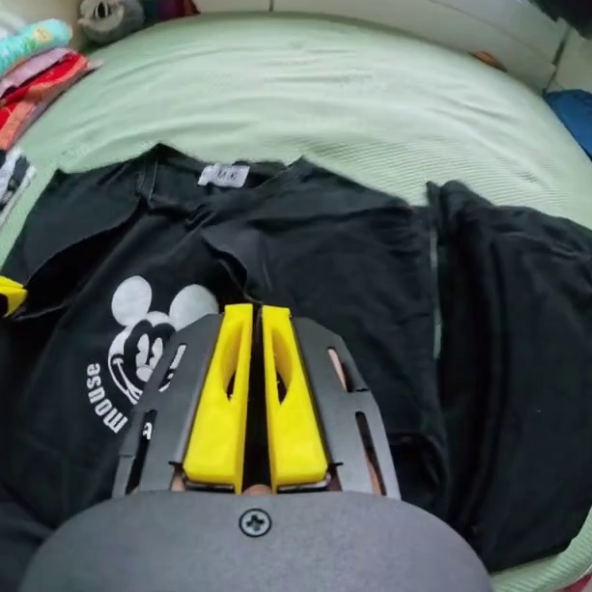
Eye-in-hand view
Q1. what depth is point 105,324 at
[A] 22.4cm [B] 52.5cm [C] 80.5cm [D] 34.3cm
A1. [A]

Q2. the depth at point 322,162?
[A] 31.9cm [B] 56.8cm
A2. [A]

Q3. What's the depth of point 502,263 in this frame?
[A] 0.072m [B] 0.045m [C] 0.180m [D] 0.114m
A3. [C]

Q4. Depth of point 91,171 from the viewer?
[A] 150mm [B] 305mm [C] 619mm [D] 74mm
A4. [B]

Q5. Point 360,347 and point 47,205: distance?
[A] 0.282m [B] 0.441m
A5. [B]

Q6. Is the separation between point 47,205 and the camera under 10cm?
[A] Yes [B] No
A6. [B]

